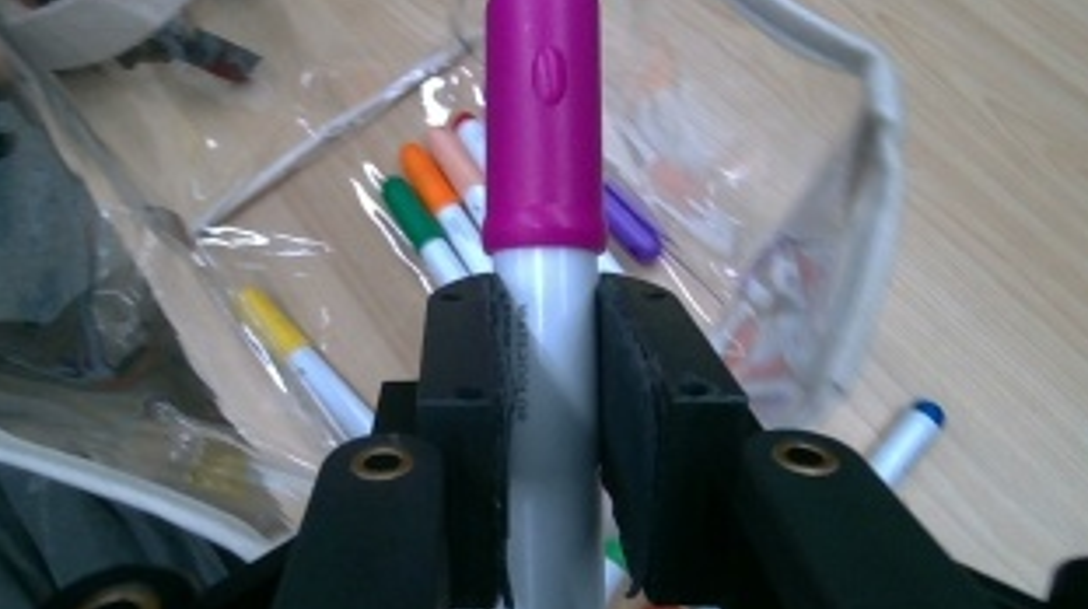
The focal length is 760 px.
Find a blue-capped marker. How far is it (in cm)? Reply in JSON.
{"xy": [911, 432], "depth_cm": 32.6}
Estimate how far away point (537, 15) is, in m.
0.118
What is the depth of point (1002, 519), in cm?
31.9
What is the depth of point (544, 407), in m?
0.104
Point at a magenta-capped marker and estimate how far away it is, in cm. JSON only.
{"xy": [540, 47], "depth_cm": 11.7}
